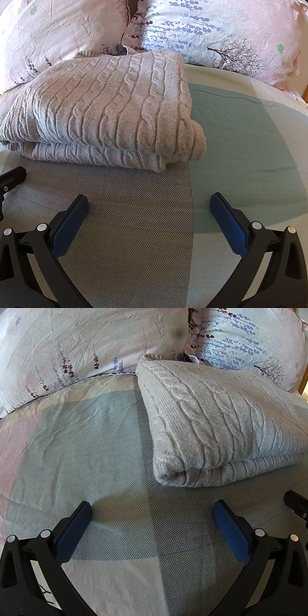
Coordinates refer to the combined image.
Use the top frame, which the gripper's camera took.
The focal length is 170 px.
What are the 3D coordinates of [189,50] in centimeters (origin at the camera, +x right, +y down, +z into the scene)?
(7.8, -23.0, 29.0)

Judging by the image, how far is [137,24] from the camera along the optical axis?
254mm

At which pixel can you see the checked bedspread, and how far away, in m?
(244, 141), 0.169 m

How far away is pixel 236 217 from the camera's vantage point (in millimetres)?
70

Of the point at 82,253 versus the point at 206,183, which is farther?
the point at 206,183

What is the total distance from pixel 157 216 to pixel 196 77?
25.0cm

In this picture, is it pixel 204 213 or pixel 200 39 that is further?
pixel 200 39

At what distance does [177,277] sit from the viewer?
0.300ft

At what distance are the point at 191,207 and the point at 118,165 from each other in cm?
7.2

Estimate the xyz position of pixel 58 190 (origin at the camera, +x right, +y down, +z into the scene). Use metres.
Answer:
(-0.095, 0.035, 0.135)

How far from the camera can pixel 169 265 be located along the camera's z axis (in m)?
0.10

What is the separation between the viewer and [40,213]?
11.9 centimetres

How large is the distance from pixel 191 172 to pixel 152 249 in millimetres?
78

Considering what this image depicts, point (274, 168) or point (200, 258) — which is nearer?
point (200, 258)

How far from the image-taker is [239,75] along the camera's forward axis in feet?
0.98

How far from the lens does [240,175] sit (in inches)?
5.64

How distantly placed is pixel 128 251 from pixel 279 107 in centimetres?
34.8

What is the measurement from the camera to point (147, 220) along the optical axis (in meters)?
0.12
